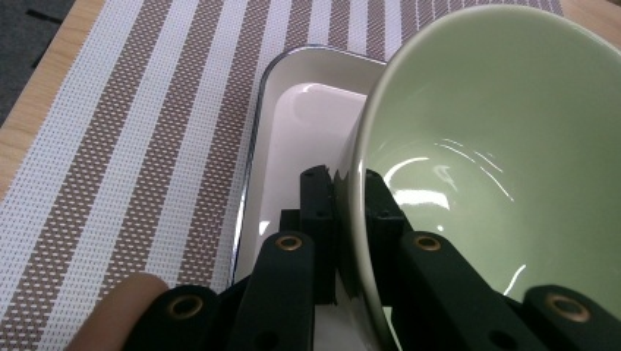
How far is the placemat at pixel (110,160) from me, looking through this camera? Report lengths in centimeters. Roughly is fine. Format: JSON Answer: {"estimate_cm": 12}
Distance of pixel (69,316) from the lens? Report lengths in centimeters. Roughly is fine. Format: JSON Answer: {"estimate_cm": 10}
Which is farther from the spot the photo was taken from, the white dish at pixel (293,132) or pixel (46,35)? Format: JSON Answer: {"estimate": "pixel (46,35)"}
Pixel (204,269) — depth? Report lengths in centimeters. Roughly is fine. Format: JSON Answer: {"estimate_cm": 11}
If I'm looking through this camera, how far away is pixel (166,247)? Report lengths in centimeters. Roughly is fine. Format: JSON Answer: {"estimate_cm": 11}
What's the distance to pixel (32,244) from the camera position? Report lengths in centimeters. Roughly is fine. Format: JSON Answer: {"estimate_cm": 10}
